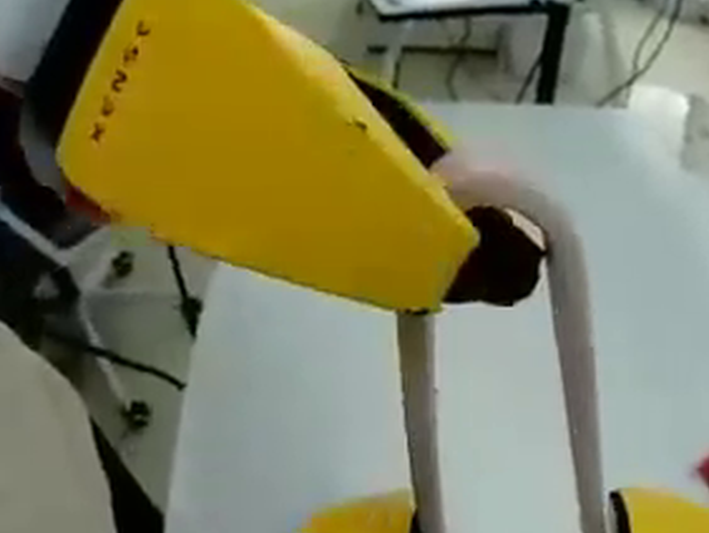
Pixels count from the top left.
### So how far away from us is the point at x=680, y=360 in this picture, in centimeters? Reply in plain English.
From where the picture was taken, the point at x=680, y=360 is about 30.7 cm away.

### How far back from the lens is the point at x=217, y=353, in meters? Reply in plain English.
The camera is separated from the point at x=217, y=353 by 0.351 m.

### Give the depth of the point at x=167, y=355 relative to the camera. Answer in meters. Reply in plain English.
The point at x=167, y=355 is at a depth of 1.426 m.

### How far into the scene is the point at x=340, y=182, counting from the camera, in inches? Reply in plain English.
The distance from the camera to the point at x=340, y=182 is 2.1 in.

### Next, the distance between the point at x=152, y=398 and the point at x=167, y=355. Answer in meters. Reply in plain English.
Between the point at x=152, y=398 and the point at x=167, y=355, the distance is 0.140 m.

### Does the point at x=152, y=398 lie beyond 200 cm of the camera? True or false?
False

